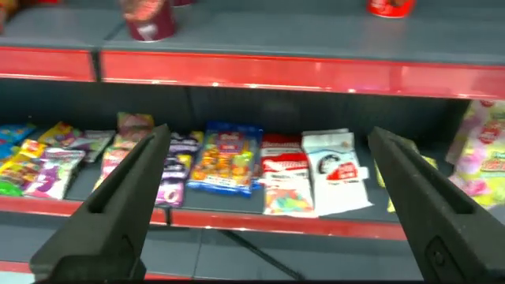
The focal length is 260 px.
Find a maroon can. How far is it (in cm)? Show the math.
Pixel: (146, 13)
Endpoints: (126, 20), (173, 20)
Apparent size = 173 - 126 = 47 px
True size ≈ 5.9 cm
Distance from the camera = focal length · true size / apparent size = 260 · 5.9 / 47 = 32.6 cm
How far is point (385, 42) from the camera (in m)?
0.342
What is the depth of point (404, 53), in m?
0.319
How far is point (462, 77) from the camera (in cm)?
31.2
